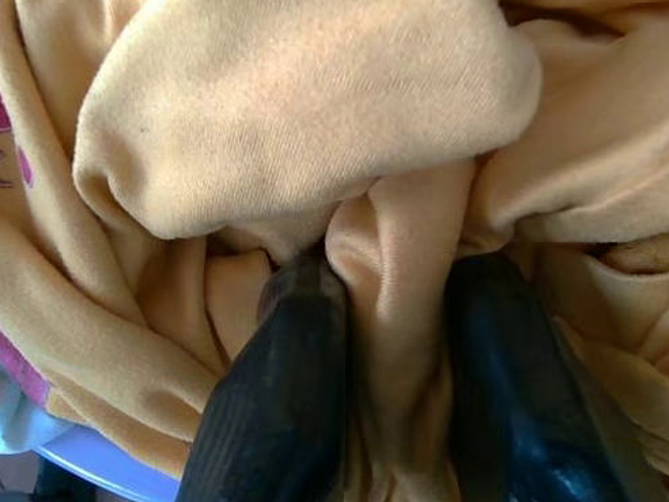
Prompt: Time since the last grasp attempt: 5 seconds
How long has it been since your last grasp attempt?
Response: It has been 5 seconds since my last grasp attempt.

Prompt: checking depth order, pixel column 105, row 393 or the yellow garment at pixel column 318, row 65 nearer the camera?
Response: the yellow garment at pixel column 318, row 65

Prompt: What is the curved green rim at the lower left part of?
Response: The rim is bluish-purple, not green; it looks like a container.

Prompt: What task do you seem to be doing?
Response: Picking up a piece of fabric.

Prompt: Compare the depth of pixel column 294, row 351 and pixel column 26, row 274. Which is farther?
Response: pixel column 26, row 274

Prompt: Tell me the distance from the viewpoint to pixel column 446, row 214.
Response: approximately 69 mm

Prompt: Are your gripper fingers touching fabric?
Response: Yes, they are.

